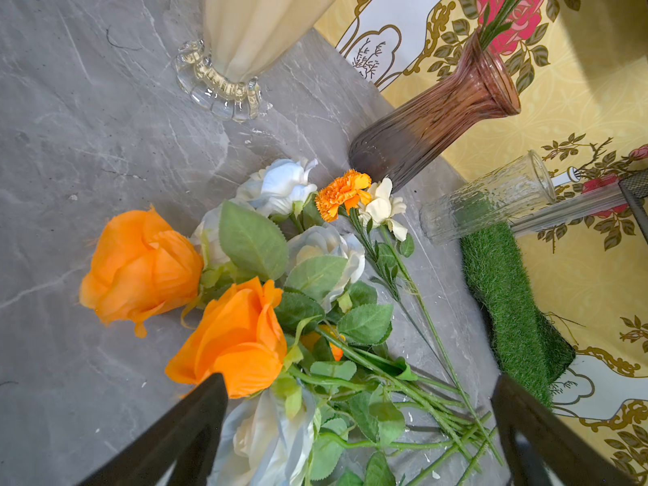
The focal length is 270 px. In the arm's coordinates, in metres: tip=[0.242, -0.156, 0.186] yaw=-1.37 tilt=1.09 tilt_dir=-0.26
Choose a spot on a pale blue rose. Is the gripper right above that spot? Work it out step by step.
Pale blue rose: pixel (267, 438)
Where the gripper would land: (262, 384)
Offset right in the picture ≈ 0.017 m
Offset up in the picture ≈ -0.027 m
Picture right, in the arm's axes = (cos(yaw), sin(yaw)) = (cos(-1.37), sin(-1.37)) = (0.199, -0.980)
Picture up, in the arm's axes = (-sin(yaw), cos(yaw)) = (0.980, 0.199)
Move = offset right × picture right + offset up × picture up = 0.017 × (0.199, -0.980) + (-0.027) × (0.980, 0.199) = (-0.023, -0.022) m
New position = tip + move = (0.242, -0.156) + (-0.023, -0.022) = (0.219, -0.178) m
Distance to move = √((-0.023)² + (-0.022)²) = 0.032 m
Lined up (within 0.02 m)? 0.032 ≥ 0.02, so no
